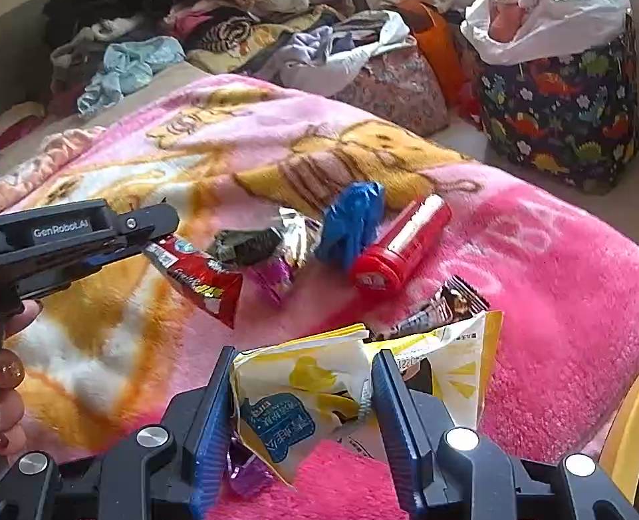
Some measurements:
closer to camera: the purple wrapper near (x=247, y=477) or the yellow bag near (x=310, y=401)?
yellow bag
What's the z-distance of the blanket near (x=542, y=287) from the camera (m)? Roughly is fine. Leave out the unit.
0.23
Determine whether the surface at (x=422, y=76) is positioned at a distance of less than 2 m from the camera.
yep
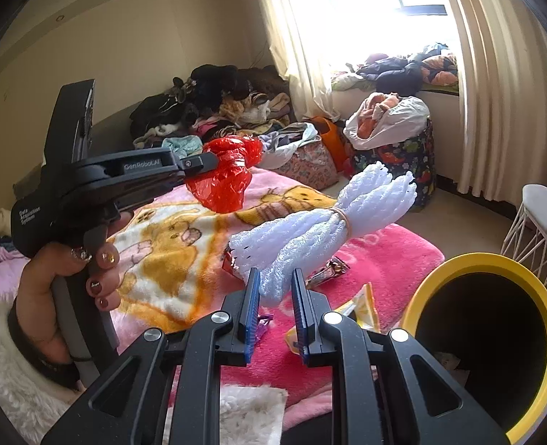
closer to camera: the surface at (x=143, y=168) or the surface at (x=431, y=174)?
surface at (x=143, y=168)
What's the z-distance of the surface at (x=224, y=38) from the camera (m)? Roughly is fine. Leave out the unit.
1.87
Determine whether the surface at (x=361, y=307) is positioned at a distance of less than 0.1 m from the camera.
nope
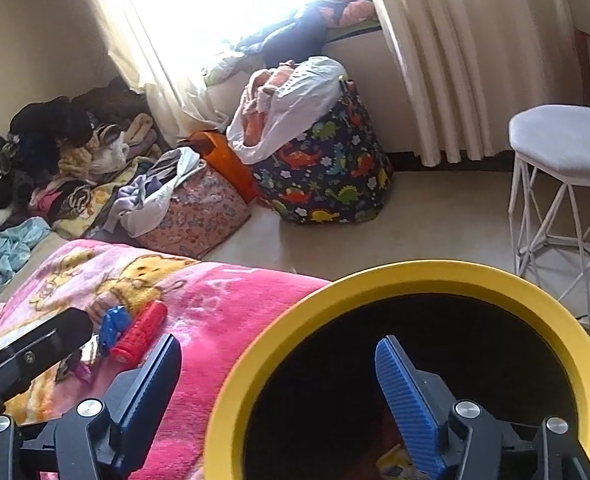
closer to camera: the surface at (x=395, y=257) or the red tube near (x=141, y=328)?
red tube near (x=141, y=328)
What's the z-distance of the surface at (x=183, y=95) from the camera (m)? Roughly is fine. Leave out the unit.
1.57
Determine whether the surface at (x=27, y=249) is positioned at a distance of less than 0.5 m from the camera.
nope
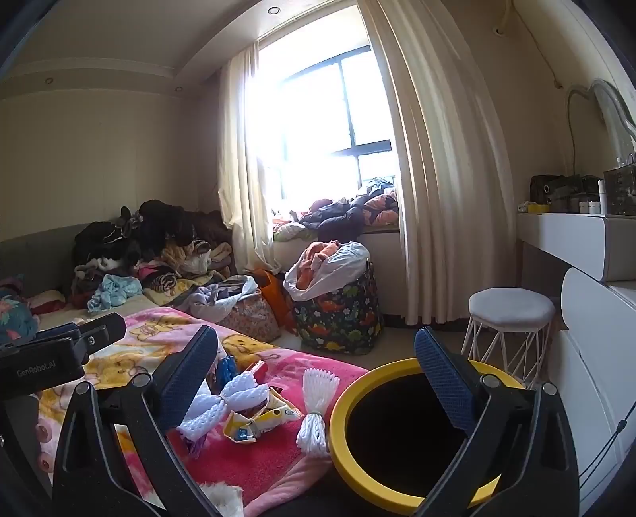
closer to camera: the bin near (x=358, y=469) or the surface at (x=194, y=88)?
bin near (x=358, y=469)
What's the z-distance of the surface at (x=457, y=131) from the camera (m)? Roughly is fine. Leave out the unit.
1.02
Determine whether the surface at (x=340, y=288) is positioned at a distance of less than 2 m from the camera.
yep
